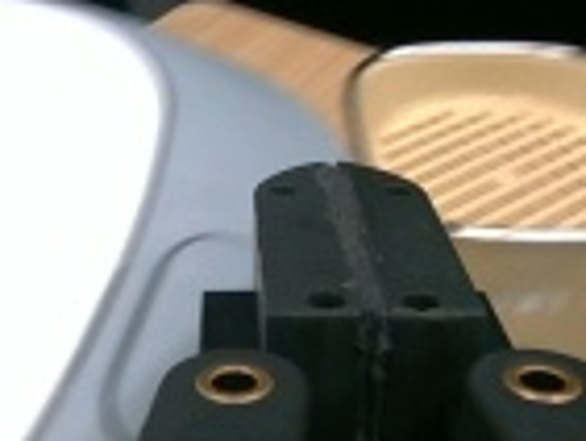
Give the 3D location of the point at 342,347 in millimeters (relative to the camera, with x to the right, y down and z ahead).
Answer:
(5, 12, 88)

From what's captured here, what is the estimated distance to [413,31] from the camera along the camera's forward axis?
52.71 inches

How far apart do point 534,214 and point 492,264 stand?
5.8 cm

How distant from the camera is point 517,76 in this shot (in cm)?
44.4

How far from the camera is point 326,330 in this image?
0.288ft

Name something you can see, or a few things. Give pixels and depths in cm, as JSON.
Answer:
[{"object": "canister", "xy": [521, 164], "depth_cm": 41.2}]

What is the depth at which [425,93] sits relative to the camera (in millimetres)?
439

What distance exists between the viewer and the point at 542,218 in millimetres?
384

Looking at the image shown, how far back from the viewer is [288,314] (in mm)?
88

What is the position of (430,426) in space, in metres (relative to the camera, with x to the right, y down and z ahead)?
(0.014, 0.021, 0.090)

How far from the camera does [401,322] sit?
88 mm

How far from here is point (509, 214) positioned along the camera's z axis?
38.5 centimetres
